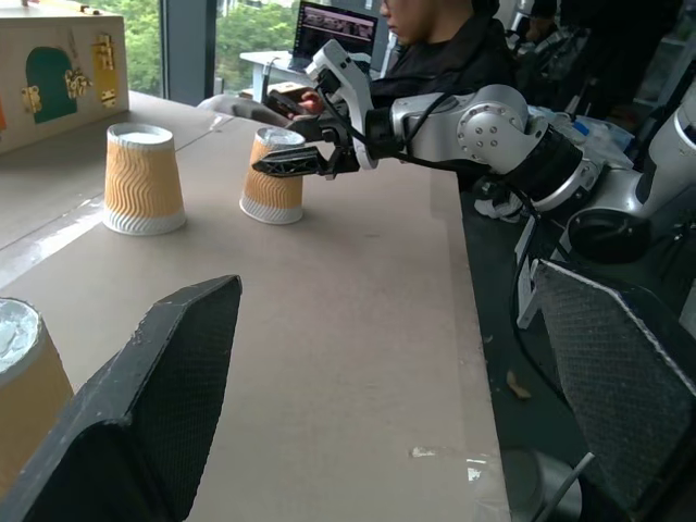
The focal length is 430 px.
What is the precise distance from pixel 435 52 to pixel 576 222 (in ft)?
2.259

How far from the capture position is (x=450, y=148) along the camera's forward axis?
37.0cm

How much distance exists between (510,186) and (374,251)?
0.143 metres

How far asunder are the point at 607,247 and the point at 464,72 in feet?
2.132

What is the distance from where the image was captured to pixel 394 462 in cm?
24.4

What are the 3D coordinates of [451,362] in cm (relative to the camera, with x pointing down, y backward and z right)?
(7.5, -32.4, 7.7)

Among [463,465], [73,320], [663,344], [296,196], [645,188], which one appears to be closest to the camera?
[663,344]

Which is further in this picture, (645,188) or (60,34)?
(60,34)

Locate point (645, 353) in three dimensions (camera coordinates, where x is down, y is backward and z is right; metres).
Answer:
(0.013, -0.063, 0.044)

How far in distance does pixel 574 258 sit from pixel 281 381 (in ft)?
0.935

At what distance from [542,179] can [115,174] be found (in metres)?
0.363

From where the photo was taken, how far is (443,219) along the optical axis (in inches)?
21.25

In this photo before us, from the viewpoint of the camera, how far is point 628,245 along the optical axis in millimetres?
353

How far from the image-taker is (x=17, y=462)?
0.172 meters

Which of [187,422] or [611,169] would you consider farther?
[611,169]

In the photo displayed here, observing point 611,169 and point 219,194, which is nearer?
point 611,169

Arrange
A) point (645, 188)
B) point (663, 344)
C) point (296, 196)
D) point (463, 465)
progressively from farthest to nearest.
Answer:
point (296, 196), point (645, 188), point (463, 465), point (663, 344)

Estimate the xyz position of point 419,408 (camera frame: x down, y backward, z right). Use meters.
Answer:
(0.095, -0.281, 0.046)

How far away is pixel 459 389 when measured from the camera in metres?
0.302

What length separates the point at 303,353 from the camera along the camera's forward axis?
0.302 metres

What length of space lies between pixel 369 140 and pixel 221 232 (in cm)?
16.6

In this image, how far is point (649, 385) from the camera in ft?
0.202

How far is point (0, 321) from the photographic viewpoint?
16.9cm
